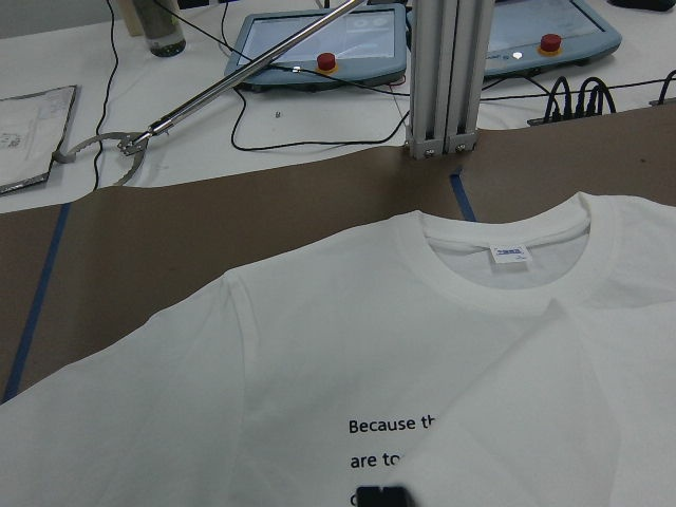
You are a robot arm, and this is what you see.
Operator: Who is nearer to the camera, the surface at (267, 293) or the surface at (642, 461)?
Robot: surface at (642, 461)
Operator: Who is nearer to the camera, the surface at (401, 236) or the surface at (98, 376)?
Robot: surface at (98, 376)
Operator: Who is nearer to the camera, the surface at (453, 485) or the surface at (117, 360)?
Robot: surface at (453, 485)
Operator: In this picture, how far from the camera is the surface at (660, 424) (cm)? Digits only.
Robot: 31.5
